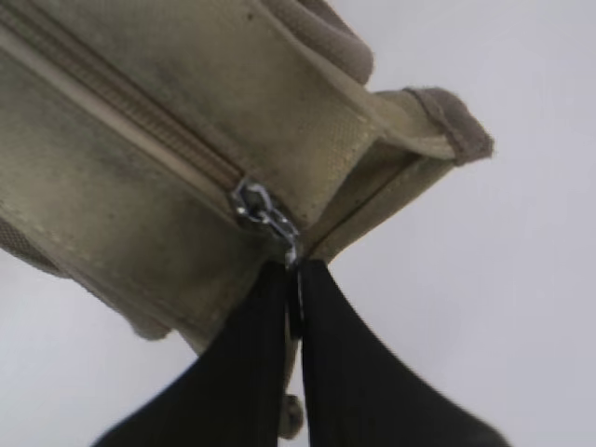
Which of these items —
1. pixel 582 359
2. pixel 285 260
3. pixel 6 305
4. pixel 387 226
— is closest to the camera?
pixel 285 260

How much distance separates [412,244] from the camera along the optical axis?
351mm

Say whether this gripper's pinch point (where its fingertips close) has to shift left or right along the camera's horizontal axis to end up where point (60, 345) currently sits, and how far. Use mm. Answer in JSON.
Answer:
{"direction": "left", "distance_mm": 153}

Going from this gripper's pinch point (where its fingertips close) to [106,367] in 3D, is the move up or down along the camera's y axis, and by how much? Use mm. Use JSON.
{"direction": "down", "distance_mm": 82}

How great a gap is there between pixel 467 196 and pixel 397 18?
143mm

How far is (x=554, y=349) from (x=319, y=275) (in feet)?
1.28

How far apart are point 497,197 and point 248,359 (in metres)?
0.33

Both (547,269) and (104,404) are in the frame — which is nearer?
(104,404)

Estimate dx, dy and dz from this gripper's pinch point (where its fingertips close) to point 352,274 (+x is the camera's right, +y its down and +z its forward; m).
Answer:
(0.041, 0.025, 0.222)

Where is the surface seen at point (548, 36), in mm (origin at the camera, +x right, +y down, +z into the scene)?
(187, -127, 345)

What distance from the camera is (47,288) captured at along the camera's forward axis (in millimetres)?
288

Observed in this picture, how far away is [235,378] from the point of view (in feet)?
0.23

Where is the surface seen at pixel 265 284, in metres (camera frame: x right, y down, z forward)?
(-0.008, 0.018, 0.104)

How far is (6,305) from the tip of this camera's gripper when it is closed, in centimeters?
24.5

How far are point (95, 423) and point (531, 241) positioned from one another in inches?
14.06

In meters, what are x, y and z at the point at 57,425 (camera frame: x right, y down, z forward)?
(-0.162, 0.146, 0.307)

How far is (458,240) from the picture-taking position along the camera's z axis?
36.2 centimetres

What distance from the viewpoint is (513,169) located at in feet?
1.19

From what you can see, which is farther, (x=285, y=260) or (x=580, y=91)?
(x=580, y=91)

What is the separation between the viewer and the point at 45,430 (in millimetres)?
306

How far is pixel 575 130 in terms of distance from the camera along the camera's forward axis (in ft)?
1.21

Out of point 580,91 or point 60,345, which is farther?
point 580,91

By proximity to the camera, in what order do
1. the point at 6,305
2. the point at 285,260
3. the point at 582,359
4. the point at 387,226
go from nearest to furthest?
the point at 285,260 → the point at 6,305 → the point at 387,226 → the point at 582,359

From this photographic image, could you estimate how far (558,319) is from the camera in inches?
15.96

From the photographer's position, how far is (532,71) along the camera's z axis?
348 mm

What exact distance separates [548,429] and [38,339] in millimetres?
440

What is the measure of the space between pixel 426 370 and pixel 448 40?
0.847 ft
